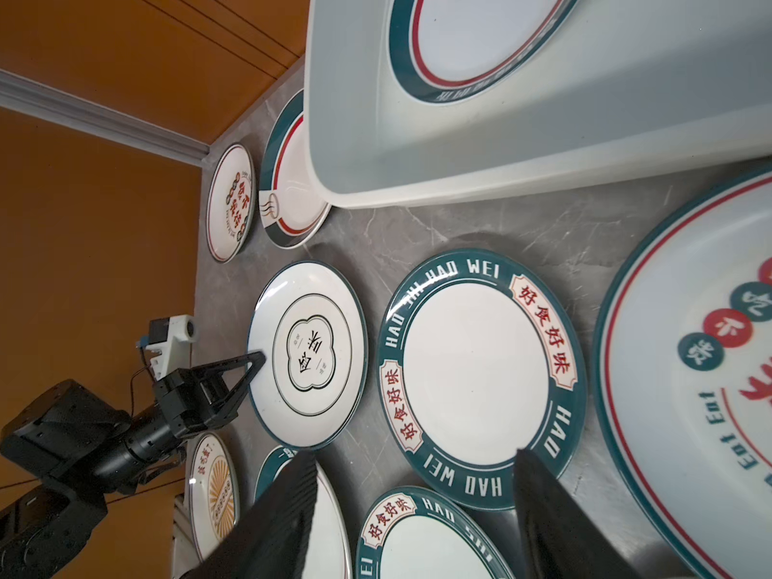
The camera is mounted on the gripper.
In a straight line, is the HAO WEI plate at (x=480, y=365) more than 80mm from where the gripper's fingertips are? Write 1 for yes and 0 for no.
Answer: 1
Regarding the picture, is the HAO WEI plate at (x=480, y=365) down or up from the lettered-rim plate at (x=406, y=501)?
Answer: Up.
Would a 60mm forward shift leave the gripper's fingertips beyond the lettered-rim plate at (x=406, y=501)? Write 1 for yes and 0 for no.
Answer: 0
